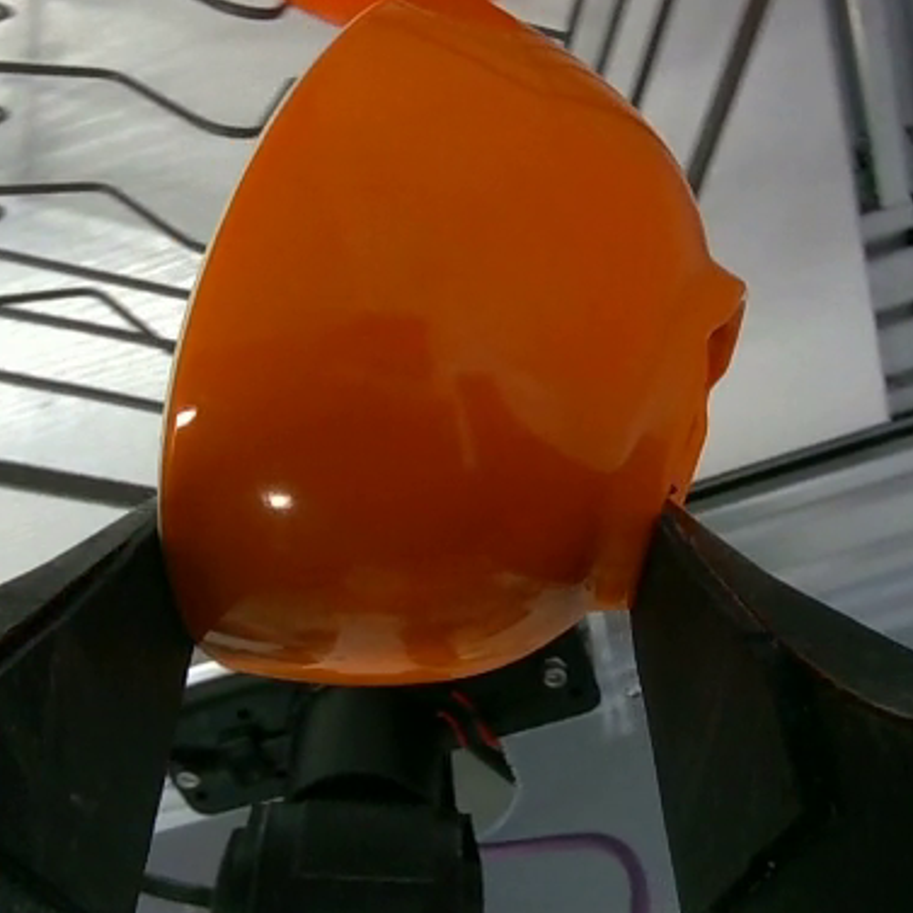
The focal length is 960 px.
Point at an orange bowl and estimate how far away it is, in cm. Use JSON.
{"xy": [463, 323], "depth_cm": 11.1}
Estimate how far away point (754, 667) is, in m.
0.084
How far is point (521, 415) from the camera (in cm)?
11.4
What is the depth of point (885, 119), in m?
0.339
